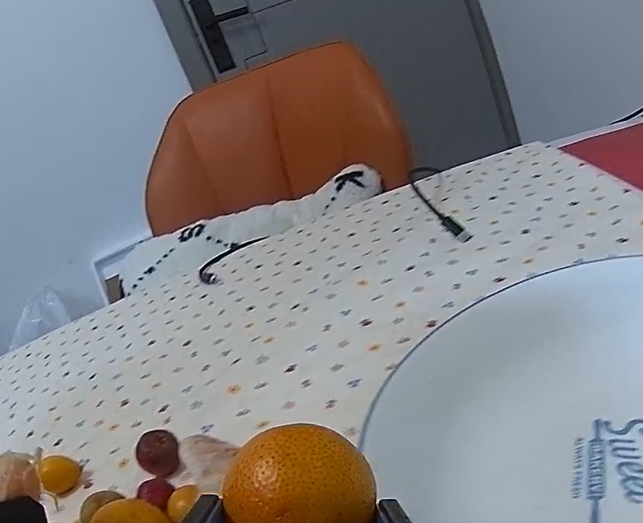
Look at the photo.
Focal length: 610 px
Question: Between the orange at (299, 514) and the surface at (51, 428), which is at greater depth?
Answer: the surface at (51, 428)

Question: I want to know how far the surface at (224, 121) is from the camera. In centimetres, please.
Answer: 103.6 cm

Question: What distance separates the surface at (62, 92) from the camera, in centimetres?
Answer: 164.2 cm

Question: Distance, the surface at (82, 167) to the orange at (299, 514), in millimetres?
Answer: 1788 mm

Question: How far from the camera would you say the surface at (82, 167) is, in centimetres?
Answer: 172.2 cm

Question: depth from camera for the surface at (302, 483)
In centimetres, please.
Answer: 11.6 cm

